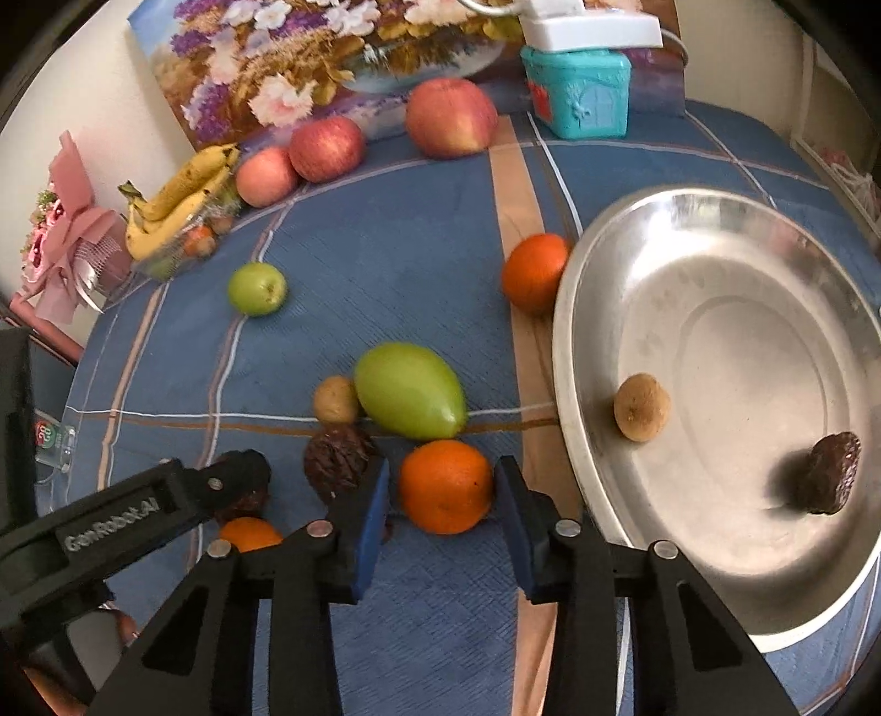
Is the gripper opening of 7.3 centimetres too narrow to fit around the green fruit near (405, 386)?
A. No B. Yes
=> A.
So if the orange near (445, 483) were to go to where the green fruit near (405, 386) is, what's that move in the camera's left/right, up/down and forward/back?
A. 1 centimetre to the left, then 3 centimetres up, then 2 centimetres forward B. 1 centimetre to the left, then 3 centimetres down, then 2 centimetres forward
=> A.
